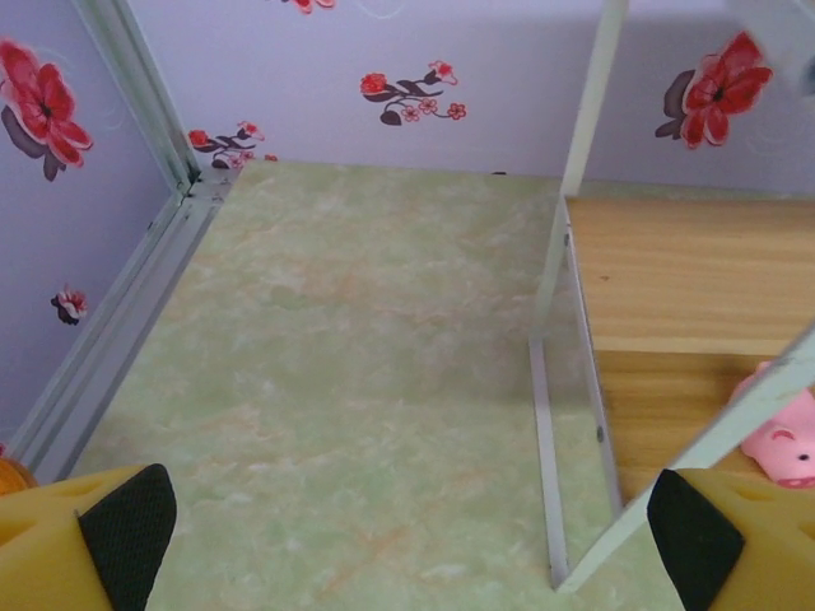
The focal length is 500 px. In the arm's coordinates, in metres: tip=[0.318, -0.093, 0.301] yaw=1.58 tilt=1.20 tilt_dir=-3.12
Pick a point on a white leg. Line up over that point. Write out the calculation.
White leg: pixel (791, 374)
Spot straight below the gripper: below the picture
Gap right in the picture ≈ 0.084 m
Gap up in the picture ≈ 0.023 m
Picture right, in the arm's axes = (cos(yaw), sin(yaw)) = (cos(1.58), sin(1.58)) = (-0.009, 1.000)
Picture up, in the arm's axes = (-sin(yaw), cos(yaw)) = (-1.000, -0.009)
Move = gap right × picture right + gap up × picture up = 0.084 × (-0.009, 1.000) + 0.023 × (-1.000, -0.009) = (-0.024, 0.084) m
New position = tip + move = (0.318, -0.093) + (-0.024, 0.084) = (0.294, -0.009) m
Distance to move = √((-0.024)² + 0.084²) = 0.087 m
Lined up already (within 0.02 m)? 0.087 ≥ 0.02, so no
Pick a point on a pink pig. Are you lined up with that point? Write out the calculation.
Pink pig: pixel (782, 444)
Spot straight below the gripper: below the picture
Gap right in the picture ≈ 0.145 m
Gap up in the picture ≈ 0.049 m
Picture right, in the arm's axes = (cos(yaw), sin(yaw)) = (cos(1.58), sin(1.58)) = (-0.009, 1.000)
Picture up, in the arm's axes = (-sin(yaw), cos(yaw)) = (-1.000, -0.009)
Move = gap right × picture right + gap up × picture up = 0.145 × (-0.009, 1.000) + 0.049 × (-1.000, -0.009) = (-0.050, 0.145) m
New position = tip + move = (0.318, -0.093) + (-0.050, 0.145) = (0.268, 0.052) m
Distance to move = √((-0.050)² + 0.145²) = 0.153 m
Lined up (within 0.02 m)? 0.153 ≥ 0.02, so no
